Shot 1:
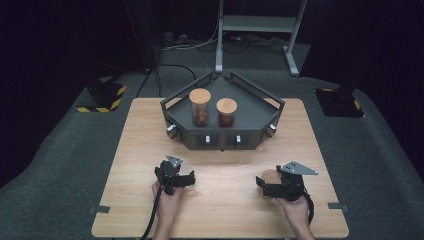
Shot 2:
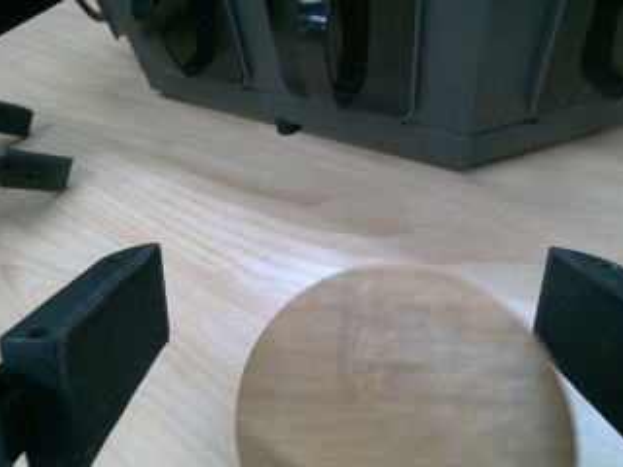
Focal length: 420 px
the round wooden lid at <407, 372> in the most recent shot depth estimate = 92 mm.
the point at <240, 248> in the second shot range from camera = 232 mm.
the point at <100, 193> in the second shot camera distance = 278 mm.
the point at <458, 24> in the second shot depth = 179 mm.
